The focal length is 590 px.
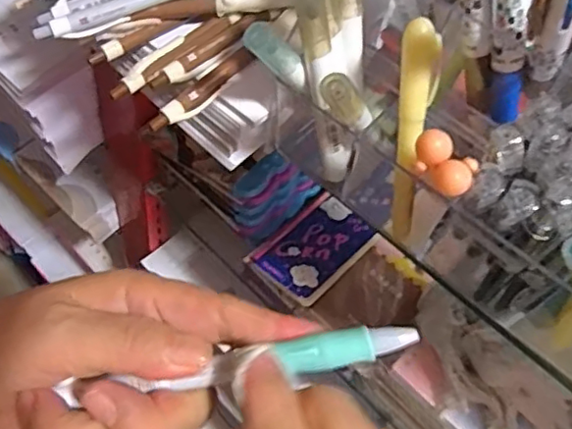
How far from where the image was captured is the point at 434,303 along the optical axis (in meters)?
0.432

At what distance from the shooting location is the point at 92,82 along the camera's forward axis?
51.3cm

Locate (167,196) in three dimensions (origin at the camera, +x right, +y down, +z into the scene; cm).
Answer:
(-11.8, -1.8, 57.2)

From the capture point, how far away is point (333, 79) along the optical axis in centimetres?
23.8

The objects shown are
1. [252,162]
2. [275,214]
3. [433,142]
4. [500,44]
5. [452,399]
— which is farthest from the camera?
[275,214]

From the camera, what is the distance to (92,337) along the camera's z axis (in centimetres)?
21.1

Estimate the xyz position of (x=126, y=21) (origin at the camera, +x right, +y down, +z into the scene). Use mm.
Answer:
(-92, -111, 321)

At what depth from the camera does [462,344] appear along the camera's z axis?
1.348ft

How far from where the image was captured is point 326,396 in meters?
0.197

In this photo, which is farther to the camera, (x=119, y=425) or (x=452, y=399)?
(x=452, y=399)

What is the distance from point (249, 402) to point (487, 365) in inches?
9.60

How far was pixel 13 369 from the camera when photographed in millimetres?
209

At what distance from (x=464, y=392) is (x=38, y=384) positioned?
280 millimetres

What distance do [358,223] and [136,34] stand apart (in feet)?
0.810

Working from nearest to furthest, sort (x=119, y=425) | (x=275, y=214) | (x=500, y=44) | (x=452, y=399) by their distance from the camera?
1. (x=119, y=425)
2. (x=500, y=44)
3. (x=452, y=399)
4. (x=275, y=214)

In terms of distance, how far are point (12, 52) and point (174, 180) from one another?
188 millimetres

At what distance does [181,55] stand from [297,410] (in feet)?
0.678

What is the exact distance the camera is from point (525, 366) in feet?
1.261

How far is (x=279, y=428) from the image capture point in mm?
188

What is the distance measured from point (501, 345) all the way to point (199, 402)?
0.775ft

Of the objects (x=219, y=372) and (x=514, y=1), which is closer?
(x=219, y=372)

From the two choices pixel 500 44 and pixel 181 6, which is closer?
pixel 500 44

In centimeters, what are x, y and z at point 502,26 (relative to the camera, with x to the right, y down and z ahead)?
(9.2, -8.1, 25.7)
